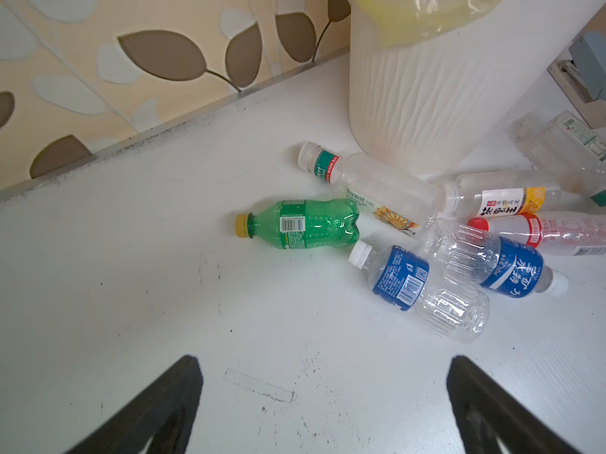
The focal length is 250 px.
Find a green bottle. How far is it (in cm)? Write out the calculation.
Pixel: (299, 224)
Edge pixels: (235, 226), (355, 222)
Size in the image = sqrt((355 - 235)^2 + (226 - 222)^2) = 120 px
True size: about 15.3 cm
Depth = focal length * true size / size in the image = 250 * 15.3 / 120 = 31.9 cm
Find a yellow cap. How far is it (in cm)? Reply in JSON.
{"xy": [241, 220], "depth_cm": 32.7}
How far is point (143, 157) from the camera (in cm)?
41.9
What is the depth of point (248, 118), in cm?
44.6
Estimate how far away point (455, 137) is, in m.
0.32
